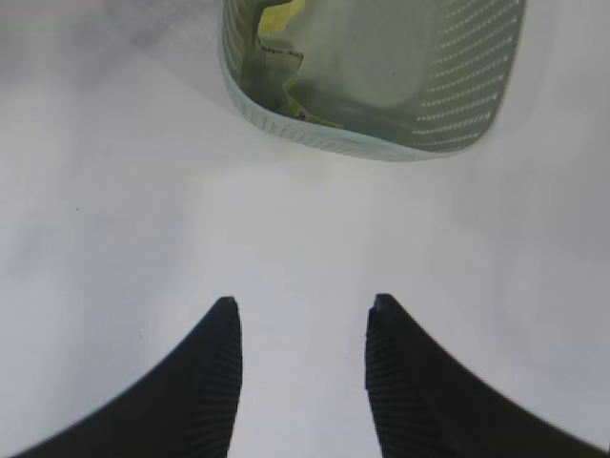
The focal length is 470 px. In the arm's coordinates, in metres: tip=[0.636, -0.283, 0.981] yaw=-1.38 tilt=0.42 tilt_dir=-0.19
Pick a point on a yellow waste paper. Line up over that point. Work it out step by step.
Yellow waste paper: at (276, 24)
Going straight down, the gripper lands at: (249, 240)
Gap right in the picture ≈ 0.019 m
Gap up in the picture ≈ 0.142 m
Picture right, in the arm's axes = (cos(yaw), sin(yaw)) = (cos(-1.38), sin(-1.38)) = (0.190, -0.982)
Picture up, in the arm's axes = (-sin(yaw), cos(yaw)) = (0.982, 0.190)
Move = gap right × picture right + gap up × picture up = 0.019 × (0.190, -0.982) + 0.142 × (0.982, 0.190) = (0.143, 0.008) m
Target = tip + move = (0.636, -0.283) + (0.143, 0.008) = (0.779, -0.275) m
Length of the move = √(0.143² + 0.008²) = 0.143 m
Lined up before the move (within 0.02 m)? 0.143 ≥ 0.02, so no
